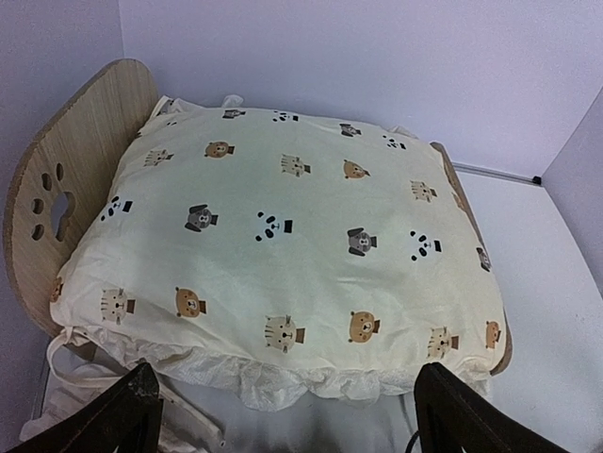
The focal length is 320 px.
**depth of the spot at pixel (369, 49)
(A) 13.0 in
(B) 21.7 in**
(B) 21.7 in

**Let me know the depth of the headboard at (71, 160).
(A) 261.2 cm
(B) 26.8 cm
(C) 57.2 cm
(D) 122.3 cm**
(B) 26.8 cm

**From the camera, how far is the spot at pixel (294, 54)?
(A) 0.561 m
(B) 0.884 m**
(A) 0.561 m

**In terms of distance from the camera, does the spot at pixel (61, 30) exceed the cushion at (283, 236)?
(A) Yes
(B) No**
(A) Yes

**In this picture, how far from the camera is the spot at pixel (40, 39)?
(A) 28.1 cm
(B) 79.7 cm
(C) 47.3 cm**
(A) 28.1 cm

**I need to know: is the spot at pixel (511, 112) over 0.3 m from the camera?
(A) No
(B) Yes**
(B) Yes

